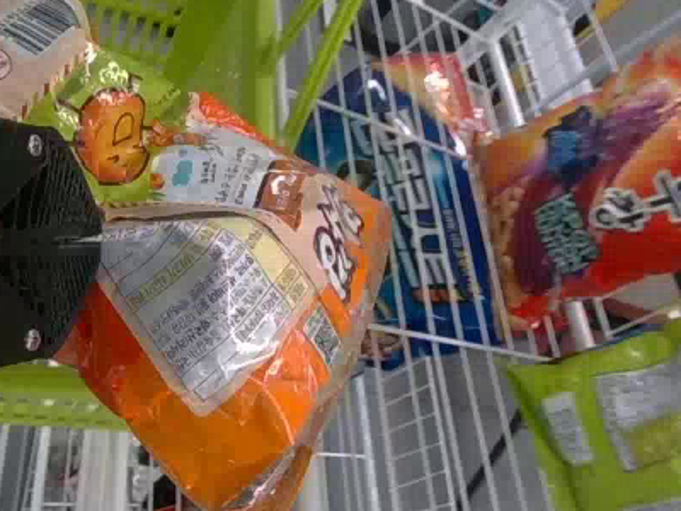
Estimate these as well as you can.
I want to know how far the spot at <605, 472> is from the camera. In millimetres, please. Digits only. 372
Is the spot at <409, 223> nearer the camera than the spot at <673, 191>, or is it the reverse? spot at <673, 191>
How far away from the viewer does the spot at <547, 442> sit, in millimetres? Digits only. 407
Checking: how far is the spot at <593, 440> from my camera right now, in millimetres? Digits only. 380
How far does the spot at <557, 450> lie from the point of view of this shot, in millimetres? Digits only. 399
Compute the depth of the spot at <678, 152> in camera coordinates. In millimetres, please. Digits only. 394
